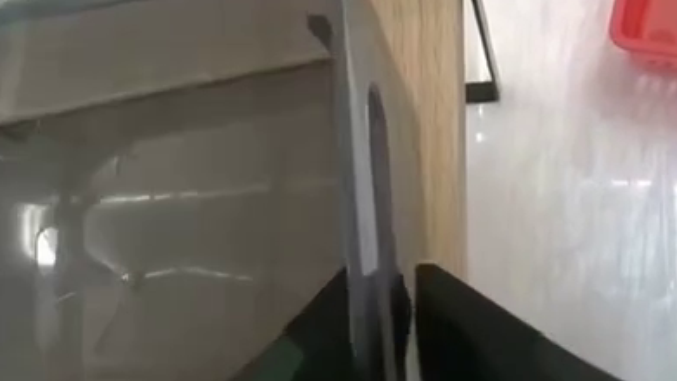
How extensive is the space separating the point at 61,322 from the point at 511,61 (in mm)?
251

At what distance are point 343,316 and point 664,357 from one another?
9.93 inches

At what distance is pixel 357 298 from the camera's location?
0.083 meters

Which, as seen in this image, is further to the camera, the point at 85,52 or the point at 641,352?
the point at 641,352

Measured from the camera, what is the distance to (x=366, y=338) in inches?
3.02

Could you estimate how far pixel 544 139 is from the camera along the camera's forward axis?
0.296 metres

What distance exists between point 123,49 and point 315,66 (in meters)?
0.059

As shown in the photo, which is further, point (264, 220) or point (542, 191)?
point (542, 191)

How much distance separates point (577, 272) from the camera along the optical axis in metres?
0.285

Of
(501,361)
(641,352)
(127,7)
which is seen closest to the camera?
(501,361)

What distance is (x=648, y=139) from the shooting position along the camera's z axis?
279 millimetres

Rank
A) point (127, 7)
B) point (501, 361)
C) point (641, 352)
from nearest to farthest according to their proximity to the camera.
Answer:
1. point (501, 361)
2. point (127, 7)
3. point (641, 352)

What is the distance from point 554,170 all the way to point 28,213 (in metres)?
0.243

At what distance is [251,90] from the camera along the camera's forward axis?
0.168 meters

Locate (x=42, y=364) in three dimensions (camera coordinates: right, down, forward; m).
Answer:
(-0.098, 0.057, 0.184)

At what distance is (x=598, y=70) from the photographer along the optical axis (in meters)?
0.291

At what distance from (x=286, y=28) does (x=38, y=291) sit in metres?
0.121

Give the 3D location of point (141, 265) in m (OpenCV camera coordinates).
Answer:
(-0.063, 0.024, 0.179)

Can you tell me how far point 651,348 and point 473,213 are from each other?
0.108 meters

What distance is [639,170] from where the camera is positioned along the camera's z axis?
0.279 m

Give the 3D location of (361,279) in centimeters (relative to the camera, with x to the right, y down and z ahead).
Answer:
(0.3, 1.3, 8.0)

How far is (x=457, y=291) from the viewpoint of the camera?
0.296ft

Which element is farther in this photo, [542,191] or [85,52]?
[542,191]
